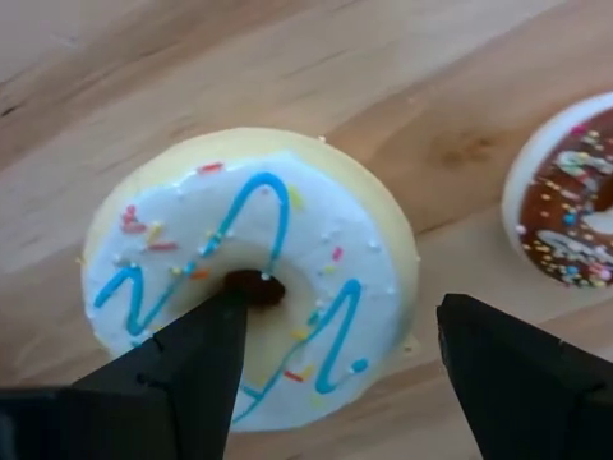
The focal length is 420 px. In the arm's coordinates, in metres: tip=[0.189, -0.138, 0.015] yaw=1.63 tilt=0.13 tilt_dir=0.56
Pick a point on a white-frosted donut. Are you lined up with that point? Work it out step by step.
White-frosted donut: pixel (248, 288)
Spot straight below the gripper: (346, 306)
Error right in the image ≈ -0.026 m
Error up in the image ≈ 0.009 m
Image right, in the arm's axes = (cos(yaw), sin(yaw)) = (cos(1.63), sin(1.63)) = (-0.059, 0.998)
Image up, in the arm's axes = (-sin(yaw), cos(yaw)) = (-0.998, -0.059)
Move = error right × image right + error up × image up = -0.026 × (-0.059, 0.998) + 0.009 × (-0.998, -0.059) = (-0.007, -0.026) m
Goal = tip + move = (0.189, -0.138) + (-0.007, -0.026) = (0.182, -0.164) m
Distance to move = √((-0.007)² + (-0.026)²) = 0.027 m
Lined up (within 0.02 m)? 0.027 ≥ 0.02, so no
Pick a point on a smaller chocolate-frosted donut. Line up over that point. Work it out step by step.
Smaller chocolate-frosted donut: pixel (612, 192)
Spot straight below the gripper: (346, 306)
Error right in the image ≈ 0.066 m
Error up in the image ≈ 0.029 m
Image right, in the arm's axes = (cos(yaw), sin(yaw)) = (cos(1.63), sin(1.63)) = (-0.059, 0.998)
Image up, in the arm's axes = (-sin(yaw), cos(yaw)) = (-0.998, -0.059)
Move = error right × image right + error up × image up = 0.066 × (-0.059, 0.998) + 0.029 × (-0.998, -0.059) = (-0.033, 0.064) m
Goal = tip + move = (0.189, -0.138) + (-0.033, 0.064) = (0.156, -0.074) m
Distance to move = √((-0.033)² + 0.064²) = 0.072 m
Lined up to begin with (within 0.02 m)? 0.072 ≥ 0.02, so no
